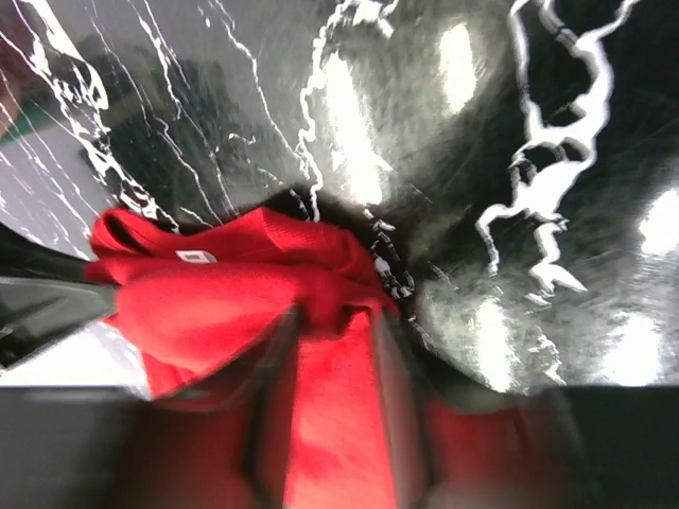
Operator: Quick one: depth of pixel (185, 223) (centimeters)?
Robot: Estimated at 21.4 centimeters.
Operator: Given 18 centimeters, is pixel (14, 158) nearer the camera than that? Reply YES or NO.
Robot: NO
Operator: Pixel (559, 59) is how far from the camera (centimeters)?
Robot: Roughly 8.2 centimeters from the viewpoint.
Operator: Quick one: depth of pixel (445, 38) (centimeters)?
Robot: About 9.2 centimeters from the camera.
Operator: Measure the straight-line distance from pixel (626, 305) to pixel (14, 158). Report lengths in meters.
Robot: The distance is about 0.382 meters.
